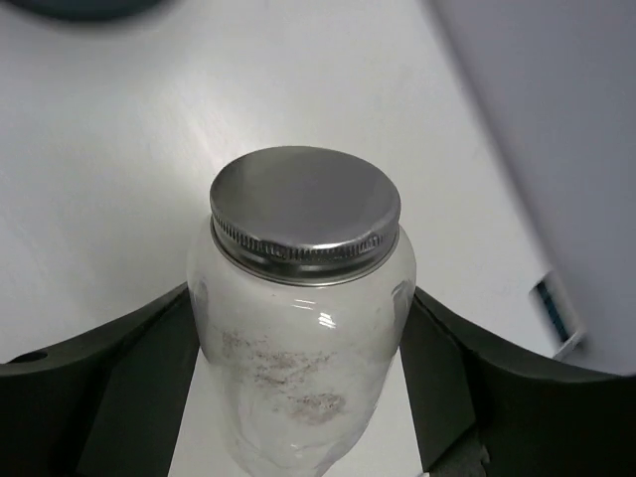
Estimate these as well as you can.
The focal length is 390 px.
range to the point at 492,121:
0.477 meters.
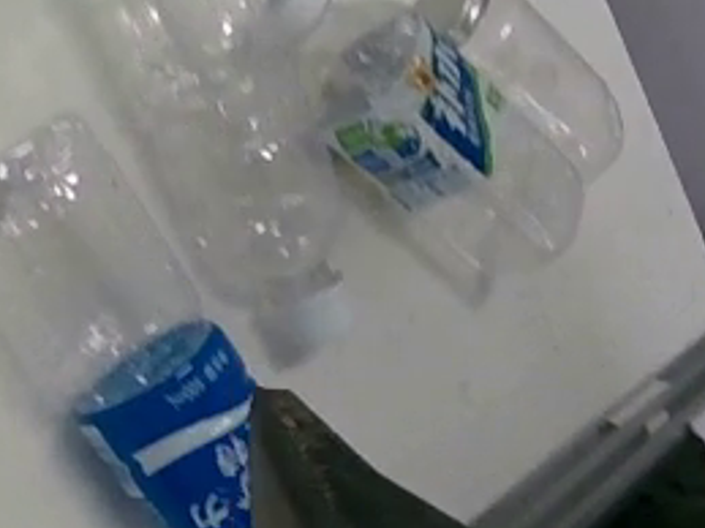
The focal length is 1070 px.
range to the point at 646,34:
0.858 meters.
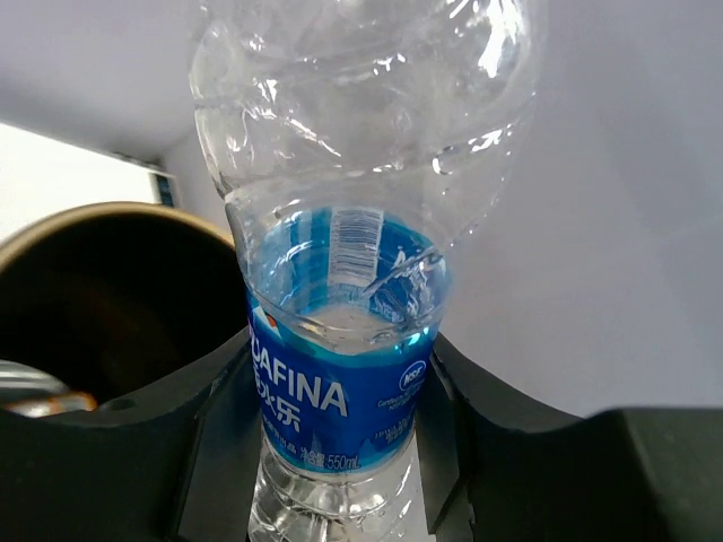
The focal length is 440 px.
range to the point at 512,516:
0.059 meters.
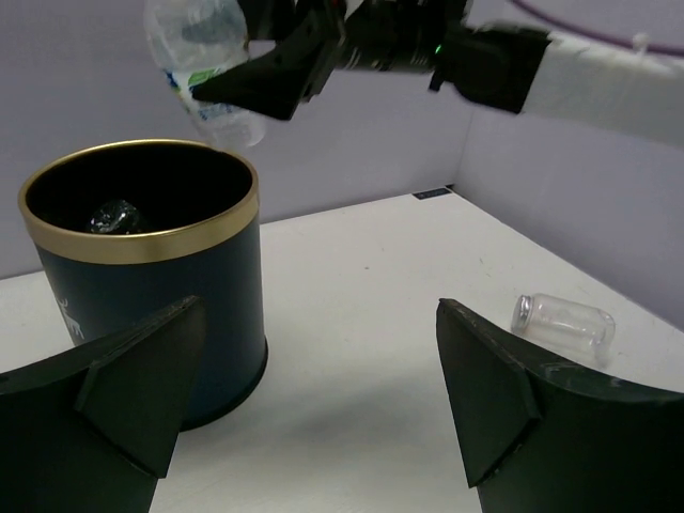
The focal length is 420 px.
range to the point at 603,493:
0.061 meters.
